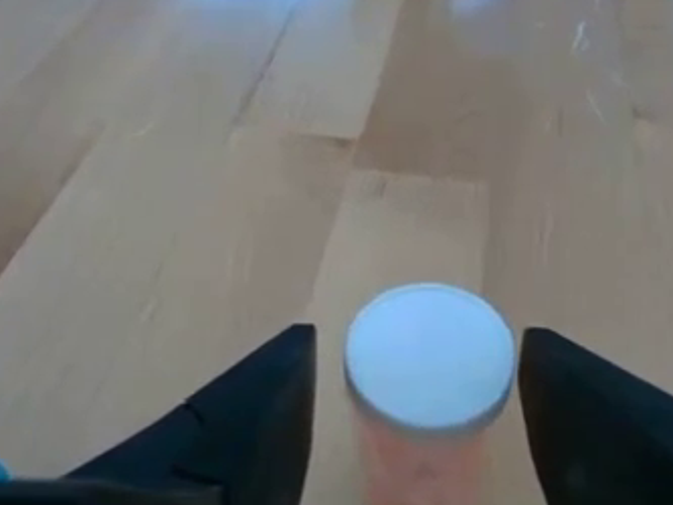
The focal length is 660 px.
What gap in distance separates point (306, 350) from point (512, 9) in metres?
0.239

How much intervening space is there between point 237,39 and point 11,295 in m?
0.145

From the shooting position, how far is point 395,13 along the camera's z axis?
287 millimetres

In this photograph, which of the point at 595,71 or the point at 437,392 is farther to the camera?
the point at 595,71

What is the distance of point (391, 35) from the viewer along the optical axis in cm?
27.4

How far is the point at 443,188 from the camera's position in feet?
0.696

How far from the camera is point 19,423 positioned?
0.546ft

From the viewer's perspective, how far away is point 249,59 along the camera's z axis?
269 mm

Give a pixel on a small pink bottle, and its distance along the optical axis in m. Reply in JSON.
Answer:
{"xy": [421, 407], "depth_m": 0.097}

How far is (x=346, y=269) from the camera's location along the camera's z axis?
0.192 metres

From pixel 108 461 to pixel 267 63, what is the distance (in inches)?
8.80

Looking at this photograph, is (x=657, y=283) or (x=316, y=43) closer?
(x=657, y=283)

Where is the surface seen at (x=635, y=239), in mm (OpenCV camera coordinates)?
(90, -4, 192)

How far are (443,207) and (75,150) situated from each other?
132mm

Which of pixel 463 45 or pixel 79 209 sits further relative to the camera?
pixel 463 45

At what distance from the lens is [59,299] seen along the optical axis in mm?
192

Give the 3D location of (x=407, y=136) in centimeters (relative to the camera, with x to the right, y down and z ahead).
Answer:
(2.5, -4.1, 23.0)

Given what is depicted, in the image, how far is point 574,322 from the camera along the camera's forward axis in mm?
175
